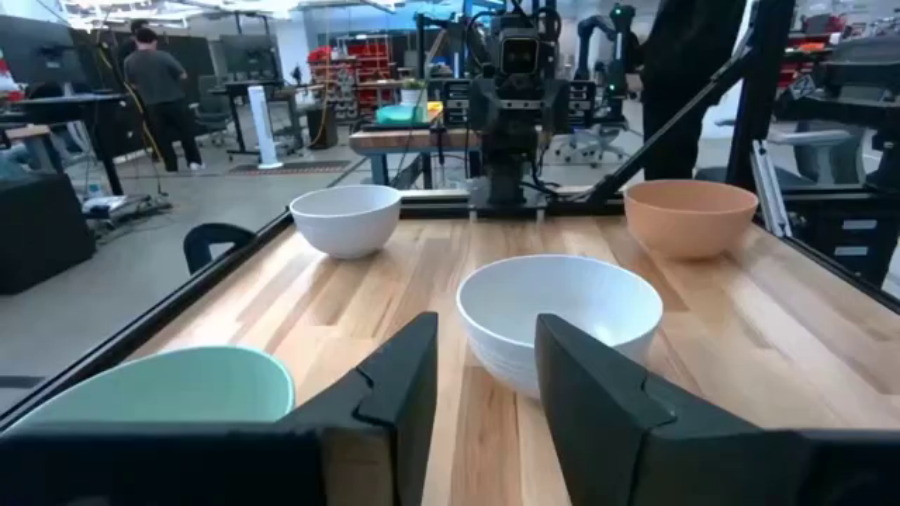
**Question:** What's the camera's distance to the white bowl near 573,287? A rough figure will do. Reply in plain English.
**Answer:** Estimated at 428 millimetres.

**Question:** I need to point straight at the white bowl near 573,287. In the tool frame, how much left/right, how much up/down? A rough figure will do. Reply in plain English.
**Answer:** You'd move 101 millimetres right and 118 millimetres down.

